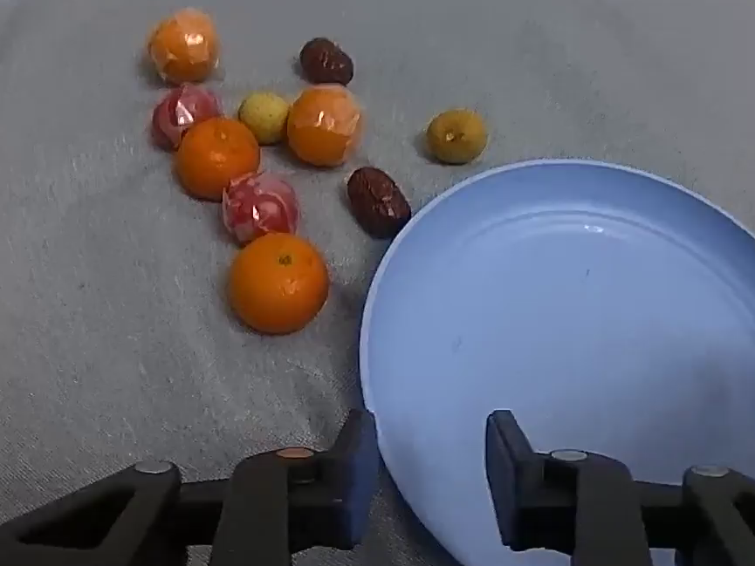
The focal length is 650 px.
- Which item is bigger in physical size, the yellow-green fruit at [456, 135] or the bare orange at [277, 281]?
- the bare orange
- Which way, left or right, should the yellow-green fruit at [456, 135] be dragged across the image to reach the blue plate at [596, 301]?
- right
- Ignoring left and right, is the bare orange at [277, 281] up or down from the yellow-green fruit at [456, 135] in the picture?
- down
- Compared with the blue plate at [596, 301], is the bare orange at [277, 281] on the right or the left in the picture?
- left
